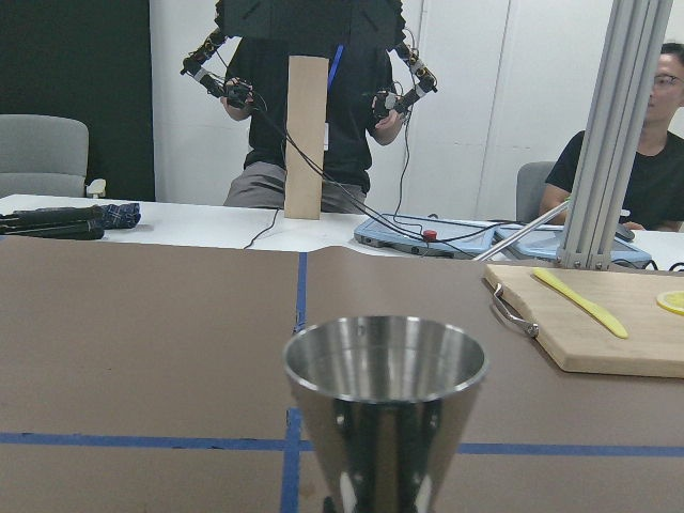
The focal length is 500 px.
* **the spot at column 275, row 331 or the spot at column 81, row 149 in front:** the spot at column 275, row 331
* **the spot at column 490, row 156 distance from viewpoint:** 8 feet
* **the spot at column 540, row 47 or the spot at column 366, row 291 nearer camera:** the spot at column 366, row 291
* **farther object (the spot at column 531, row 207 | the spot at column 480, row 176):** the spot at column 480, row 176
